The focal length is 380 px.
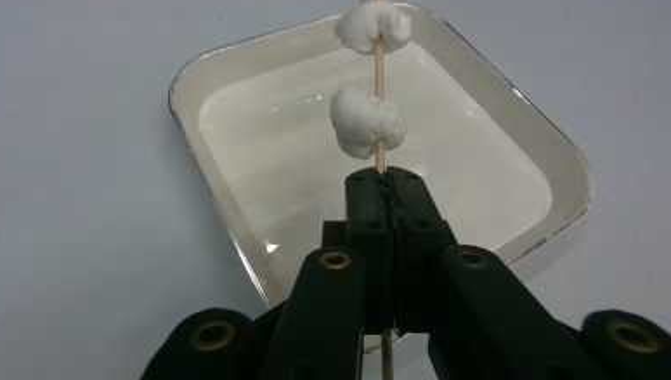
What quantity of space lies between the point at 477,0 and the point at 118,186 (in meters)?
0.245

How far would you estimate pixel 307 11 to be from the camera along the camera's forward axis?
9.13 inches

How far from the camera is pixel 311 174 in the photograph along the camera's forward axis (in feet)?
0.559

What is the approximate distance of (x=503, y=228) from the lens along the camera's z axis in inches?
6.49

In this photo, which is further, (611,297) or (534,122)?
(534,122)

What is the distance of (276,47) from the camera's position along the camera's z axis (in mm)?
194

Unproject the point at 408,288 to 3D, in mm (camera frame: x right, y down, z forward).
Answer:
(15, 21, 78)

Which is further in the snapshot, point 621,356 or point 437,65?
point 437,65

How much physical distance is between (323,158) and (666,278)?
16.0 centimetres

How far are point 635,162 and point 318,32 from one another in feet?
0.591

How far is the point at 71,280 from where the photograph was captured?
142mm

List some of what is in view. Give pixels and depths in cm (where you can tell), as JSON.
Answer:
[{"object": "white square dish", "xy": [238, 195], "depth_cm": 16.3}, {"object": "thin wooden skewer", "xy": [378, 65]}]

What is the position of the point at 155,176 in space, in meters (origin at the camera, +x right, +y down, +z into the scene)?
(-0.079, -0.006, 0.166)

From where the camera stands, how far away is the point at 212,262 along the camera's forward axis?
149 mm

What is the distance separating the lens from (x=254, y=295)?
144 millimetres

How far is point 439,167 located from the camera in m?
0.178

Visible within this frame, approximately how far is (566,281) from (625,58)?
171 mm

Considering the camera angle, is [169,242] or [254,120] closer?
[169,242]
